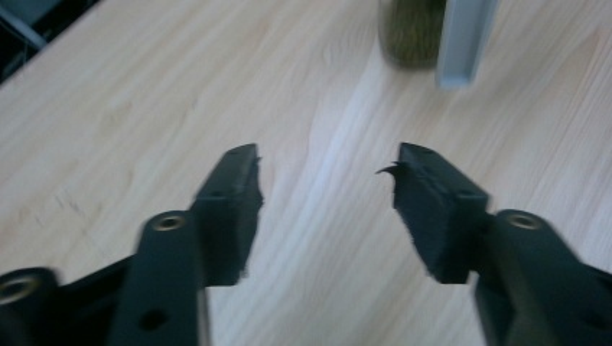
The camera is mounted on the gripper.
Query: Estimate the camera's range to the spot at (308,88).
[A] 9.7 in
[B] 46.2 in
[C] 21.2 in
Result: [A] 9.7 in
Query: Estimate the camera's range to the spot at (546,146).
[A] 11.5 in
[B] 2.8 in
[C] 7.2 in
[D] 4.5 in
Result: [C] 7.2 in
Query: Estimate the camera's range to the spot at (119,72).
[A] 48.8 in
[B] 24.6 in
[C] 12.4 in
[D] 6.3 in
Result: [C] 12.4 in
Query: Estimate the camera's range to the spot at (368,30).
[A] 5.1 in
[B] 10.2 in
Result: [B] 10.2 in
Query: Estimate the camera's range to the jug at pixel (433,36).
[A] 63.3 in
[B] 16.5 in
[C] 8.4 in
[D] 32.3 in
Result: [C] 8.4 in
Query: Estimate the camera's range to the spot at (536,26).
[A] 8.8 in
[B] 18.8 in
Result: [A] 8.8 in
